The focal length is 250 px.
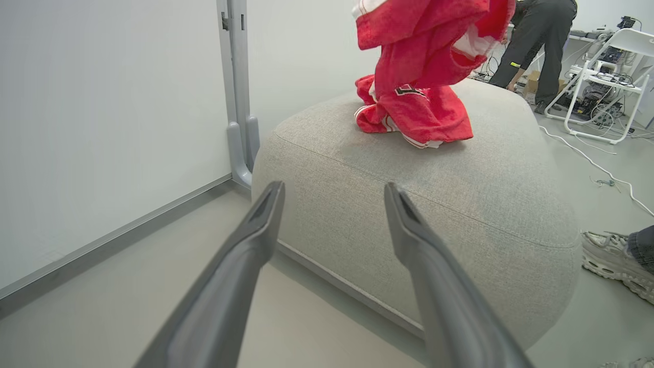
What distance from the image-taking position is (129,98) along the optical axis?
0.463 meters

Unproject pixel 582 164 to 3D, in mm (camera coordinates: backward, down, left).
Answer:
(-1404, -65, -1500)

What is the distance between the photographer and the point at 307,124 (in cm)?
47.7

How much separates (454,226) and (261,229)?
0.322 m

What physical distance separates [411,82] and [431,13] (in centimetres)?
9.0

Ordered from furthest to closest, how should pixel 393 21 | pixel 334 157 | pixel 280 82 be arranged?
pixel 280 82 → pixel 334 157 → pixel 393 21

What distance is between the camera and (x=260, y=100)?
75.9cm

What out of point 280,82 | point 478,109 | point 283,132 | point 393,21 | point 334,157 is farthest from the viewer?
point 280,82

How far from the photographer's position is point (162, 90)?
0.510 meters

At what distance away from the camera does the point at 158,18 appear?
0.452m

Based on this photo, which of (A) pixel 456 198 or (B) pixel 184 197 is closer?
(A) pixel 456 198

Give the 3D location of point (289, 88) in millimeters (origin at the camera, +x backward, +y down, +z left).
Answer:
(-850, -297, 129)

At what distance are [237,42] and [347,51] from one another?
576mm

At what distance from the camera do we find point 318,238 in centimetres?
44.9

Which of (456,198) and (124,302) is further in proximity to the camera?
(124,302)

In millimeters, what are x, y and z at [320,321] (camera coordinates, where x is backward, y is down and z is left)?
(-507, 300, 16)

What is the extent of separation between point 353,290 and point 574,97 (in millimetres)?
2667

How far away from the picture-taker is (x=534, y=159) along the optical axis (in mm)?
436

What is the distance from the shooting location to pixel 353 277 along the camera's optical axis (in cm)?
44.5

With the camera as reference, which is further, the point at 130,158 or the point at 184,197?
the point at 184,197

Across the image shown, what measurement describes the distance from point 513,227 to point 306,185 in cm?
30.1

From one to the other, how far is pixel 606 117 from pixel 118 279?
3260mm

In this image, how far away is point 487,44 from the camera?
0.920 feet
